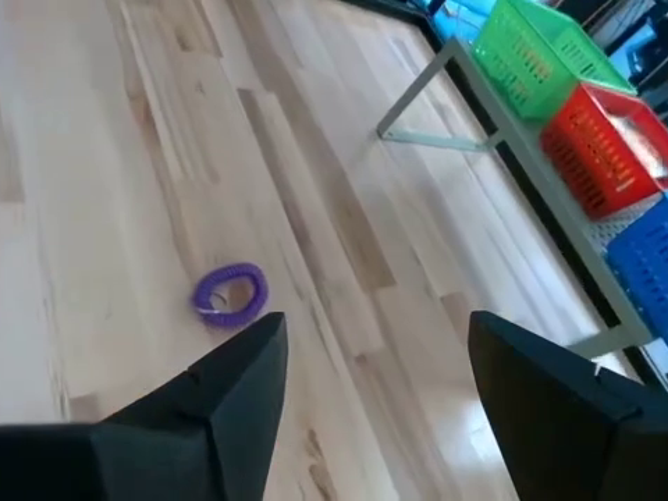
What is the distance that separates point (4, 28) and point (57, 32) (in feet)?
0.114

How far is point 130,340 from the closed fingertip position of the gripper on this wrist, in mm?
209

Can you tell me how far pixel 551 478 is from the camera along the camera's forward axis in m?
0.072

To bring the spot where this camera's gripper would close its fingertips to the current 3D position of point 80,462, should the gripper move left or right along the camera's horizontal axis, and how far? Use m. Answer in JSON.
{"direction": "left", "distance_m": 0.033}

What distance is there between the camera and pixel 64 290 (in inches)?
10.30

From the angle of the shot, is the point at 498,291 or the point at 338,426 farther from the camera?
the point at 498,291

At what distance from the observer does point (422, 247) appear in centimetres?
45.7

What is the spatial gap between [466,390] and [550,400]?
339 mm

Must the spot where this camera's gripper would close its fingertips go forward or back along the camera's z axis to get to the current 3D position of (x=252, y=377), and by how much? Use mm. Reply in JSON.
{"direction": "back", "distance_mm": 34}

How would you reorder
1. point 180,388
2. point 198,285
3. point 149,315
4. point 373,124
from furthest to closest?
point 373,124
point 198,285
point 149,315
point 180,388

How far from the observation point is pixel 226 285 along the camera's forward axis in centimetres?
31.7

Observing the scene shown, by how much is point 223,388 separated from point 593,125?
1.240ft

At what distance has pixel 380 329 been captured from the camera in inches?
14.58

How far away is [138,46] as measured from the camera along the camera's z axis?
0.393 meters

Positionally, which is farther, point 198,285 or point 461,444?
point 461,444

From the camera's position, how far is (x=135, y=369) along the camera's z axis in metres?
0.259

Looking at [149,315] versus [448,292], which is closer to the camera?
[149,315]

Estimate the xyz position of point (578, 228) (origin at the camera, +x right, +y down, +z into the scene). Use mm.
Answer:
(192, -17, 346)

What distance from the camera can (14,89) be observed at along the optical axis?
31.0 centimetres

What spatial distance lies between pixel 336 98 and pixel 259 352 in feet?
1.561

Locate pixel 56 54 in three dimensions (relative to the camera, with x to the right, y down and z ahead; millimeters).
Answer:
(-212, -149, 344)

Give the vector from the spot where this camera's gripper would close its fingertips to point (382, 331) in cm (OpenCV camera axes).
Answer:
(2.6, 4.9, 26.1)

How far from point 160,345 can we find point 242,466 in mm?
222

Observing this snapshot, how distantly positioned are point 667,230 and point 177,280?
0.334 metres

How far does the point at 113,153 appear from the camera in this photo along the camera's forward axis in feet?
1.068

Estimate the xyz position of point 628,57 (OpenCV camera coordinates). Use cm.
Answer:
(185.7, -121.6, 274.5)

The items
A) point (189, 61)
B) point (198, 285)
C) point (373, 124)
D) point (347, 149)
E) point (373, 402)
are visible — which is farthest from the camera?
point (373, 124)
